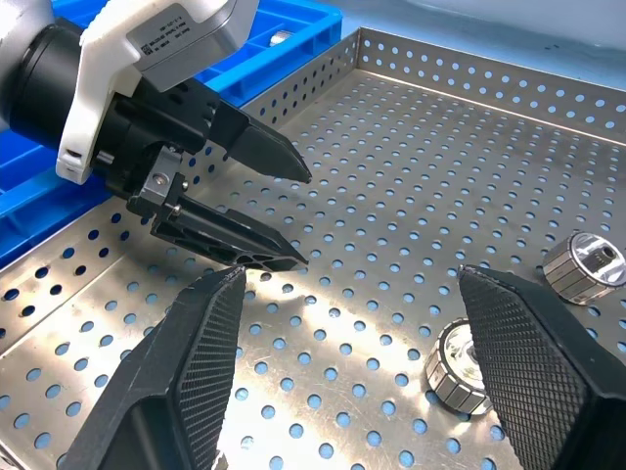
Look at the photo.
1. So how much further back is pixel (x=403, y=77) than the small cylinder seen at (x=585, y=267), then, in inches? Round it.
8 inches
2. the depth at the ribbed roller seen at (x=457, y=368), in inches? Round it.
7 inches
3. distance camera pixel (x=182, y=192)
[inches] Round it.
7 inches
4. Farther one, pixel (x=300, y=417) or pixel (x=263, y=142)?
Pixel (x=263, y=142)
